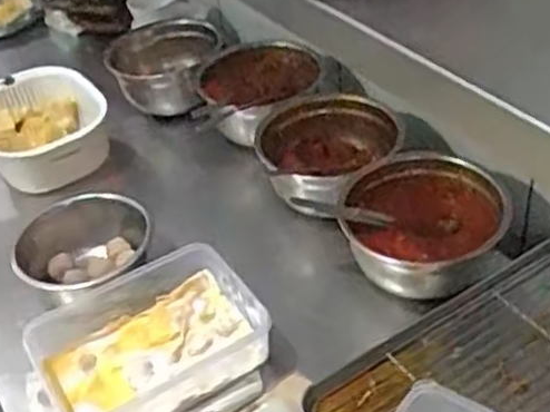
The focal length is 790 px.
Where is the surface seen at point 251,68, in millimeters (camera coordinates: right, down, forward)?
(-37, -214, 1235)

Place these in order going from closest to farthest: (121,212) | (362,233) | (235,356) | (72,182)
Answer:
1. (235,356)
2. (362,233)
3. (121,212)
4. (72,182)

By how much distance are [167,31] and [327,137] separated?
37.6 cm

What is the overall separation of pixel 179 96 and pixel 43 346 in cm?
50.4

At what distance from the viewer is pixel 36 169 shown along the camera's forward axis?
1.154 metres

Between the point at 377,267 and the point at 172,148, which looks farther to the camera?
the point at 172,148

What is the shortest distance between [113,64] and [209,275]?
0.406m

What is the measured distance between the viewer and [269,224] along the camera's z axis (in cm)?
123.2

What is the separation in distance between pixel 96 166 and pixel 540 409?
2.355 ft

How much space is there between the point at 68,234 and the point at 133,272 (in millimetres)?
193

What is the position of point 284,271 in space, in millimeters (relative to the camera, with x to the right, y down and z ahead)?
(12, 84, 1018)

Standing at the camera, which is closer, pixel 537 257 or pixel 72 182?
pixel 537 257

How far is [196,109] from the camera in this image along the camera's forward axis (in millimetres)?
1253

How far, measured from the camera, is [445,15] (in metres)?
0.699

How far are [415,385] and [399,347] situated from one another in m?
0.065

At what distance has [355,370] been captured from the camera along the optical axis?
0.846 meters

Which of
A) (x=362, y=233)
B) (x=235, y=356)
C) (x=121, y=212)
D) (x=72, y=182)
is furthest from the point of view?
(x=72, y=182)

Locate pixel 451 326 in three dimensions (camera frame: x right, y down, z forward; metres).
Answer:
(0.197, 0.135, 0.882)

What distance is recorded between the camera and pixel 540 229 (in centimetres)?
102.1

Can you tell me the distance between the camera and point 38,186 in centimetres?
117.2

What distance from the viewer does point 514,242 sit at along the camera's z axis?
1019 mm

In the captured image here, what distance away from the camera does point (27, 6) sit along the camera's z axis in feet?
5.434

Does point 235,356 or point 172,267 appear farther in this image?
point 172,267
